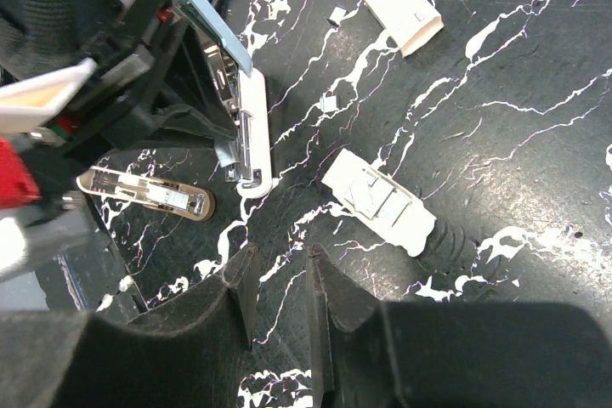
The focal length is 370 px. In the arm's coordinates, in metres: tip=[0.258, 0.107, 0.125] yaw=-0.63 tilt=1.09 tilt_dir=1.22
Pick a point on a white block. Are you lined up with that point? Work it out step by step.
White block: at (410, 19)
Where the gripper would land if it went straight down: (366, 254)
Gap right in the image: about 0.043 m
Gap up in the image: about 0.143 m
Image right, in the arm's axes = (cos(yaw), sin(yaw)) = (cos(-0.63), sin(-0.63)) = (0.808, -0.589)
Image up, in the arm's axes = (-sin(yaw), cos(yaw)) = (0.589, 0.808)
Move = gap right * image right + gap up * image up = 0.043 * (0.808, -0.589) + 0.143 * (0.589, 0.808) = (0.119, 0.090) m
Target = tip + move = (0.258, 0.107) + (0.119, 0.090) = (0.377, 0.197) m
Length of the move = sqrt(0.119^2 + 0.090^2) = 0.149 m
Lined up (within 0.02 m)? 0.149 >= 0.02, so no
